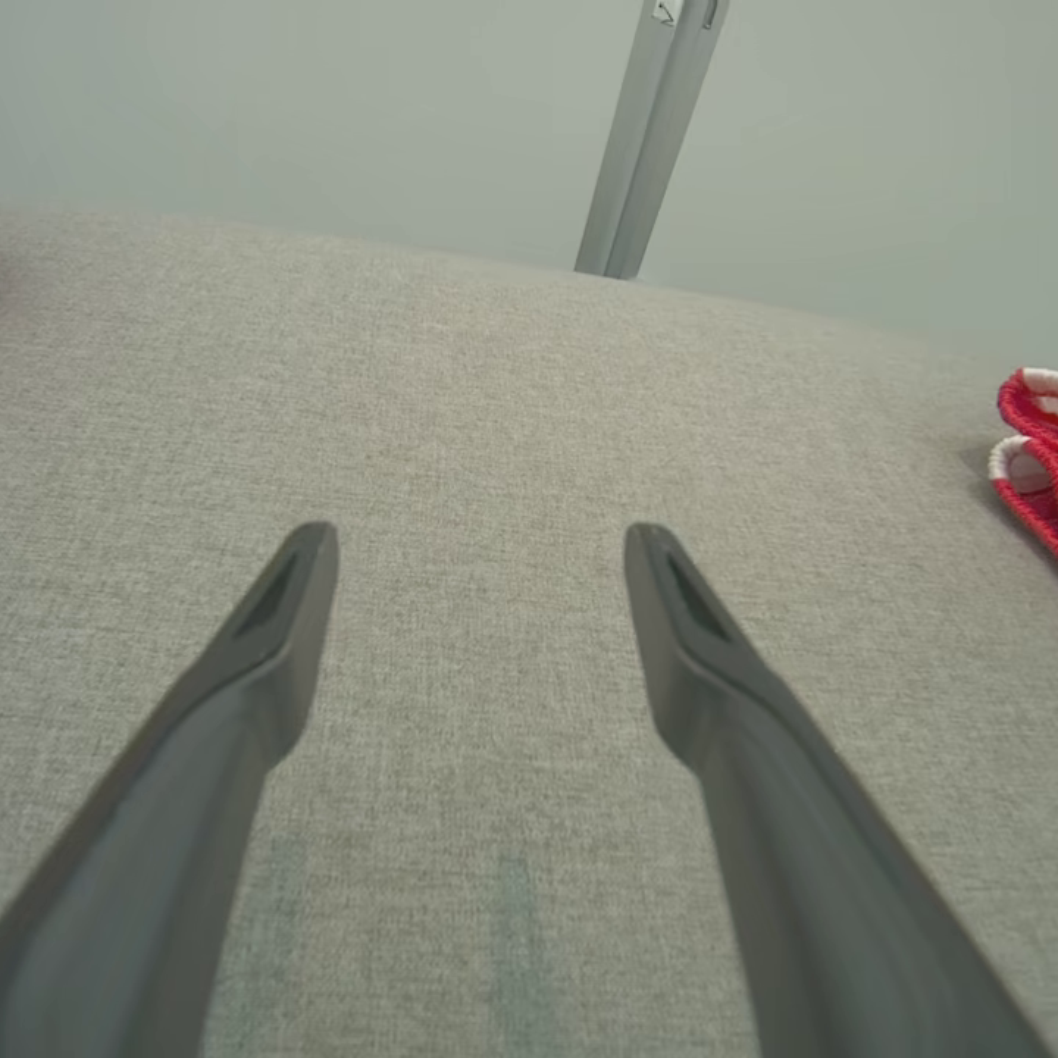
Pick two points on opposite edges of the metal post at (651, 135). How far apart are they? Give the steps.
True size ≈ 7.1 cm
Edge pixels: (611, 124), (682, 144)
Size in the image = √((682 - 611)² + (144 - 124)²) = 74 px
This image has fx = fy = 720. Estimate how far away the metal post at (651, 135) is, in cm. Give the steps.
Distance from the camera = focal length × true size / size in the image = 720 × 7.1 / 74 = 69.1 cm
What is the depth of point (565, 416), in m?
0.272
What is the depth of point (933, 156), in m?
0.668
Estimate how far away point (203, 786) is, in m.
0.066
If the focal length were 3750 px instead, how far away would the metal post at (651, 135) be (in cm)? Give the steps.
Distance from the camera = focal length × true size / size in the image = 3750 × 7.1 / 74 = 359.8 cm
